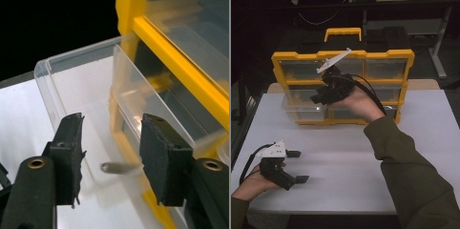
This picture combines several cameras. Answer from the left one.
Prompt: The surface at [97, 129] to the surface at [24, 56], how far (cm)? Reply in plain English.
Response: It comes to 58.9 cm.

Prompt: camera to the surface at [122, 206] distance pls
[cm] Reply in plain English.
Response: 29.9 cm.

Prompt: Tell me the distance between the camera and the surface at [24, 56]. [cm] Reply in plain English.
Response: About 78.9 cm.

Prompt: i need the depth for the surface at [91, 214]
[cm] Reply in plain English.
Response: 28.9 cm or so.

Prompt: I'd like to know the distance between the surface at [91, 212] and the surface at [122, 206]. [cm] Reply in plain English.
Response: About 4.6 cm.

